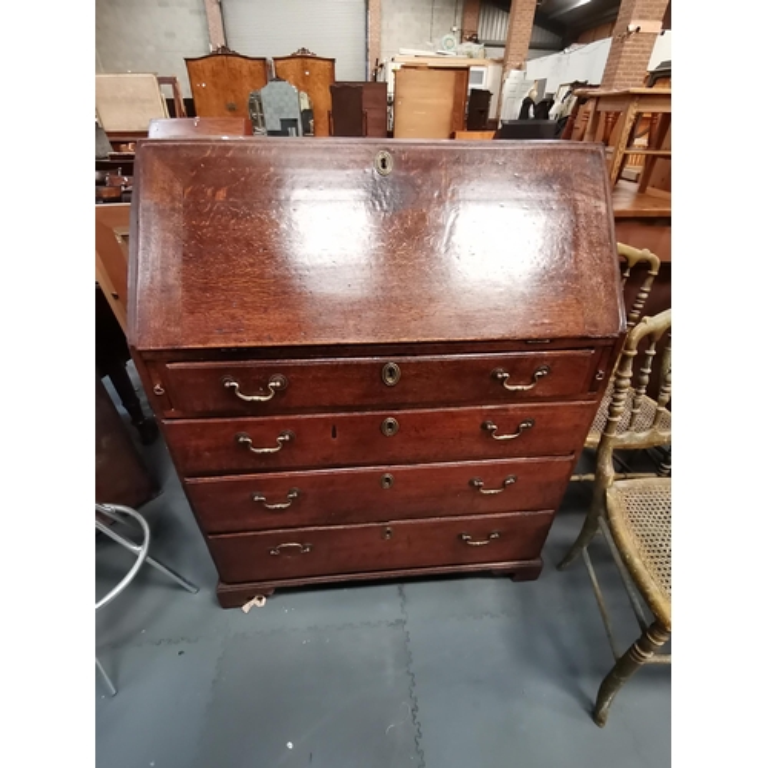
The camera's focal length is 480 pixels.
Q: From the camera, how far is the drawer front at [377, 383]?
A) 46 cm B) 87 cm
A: B
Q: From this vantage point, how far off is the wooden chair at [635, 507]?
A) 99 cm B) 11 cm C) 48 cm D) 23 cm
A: A
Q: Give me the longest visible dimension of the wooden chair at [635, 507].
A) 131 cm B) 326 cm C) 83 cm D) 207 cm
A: C
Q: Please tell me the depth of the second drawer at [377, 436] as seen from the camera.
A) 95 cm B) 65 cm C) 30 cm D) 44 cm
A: A
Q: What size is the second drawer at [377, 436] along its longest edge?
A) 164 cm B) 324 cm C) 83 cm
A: C
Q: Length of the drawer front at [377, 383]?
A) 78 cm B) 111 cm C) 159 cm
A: A
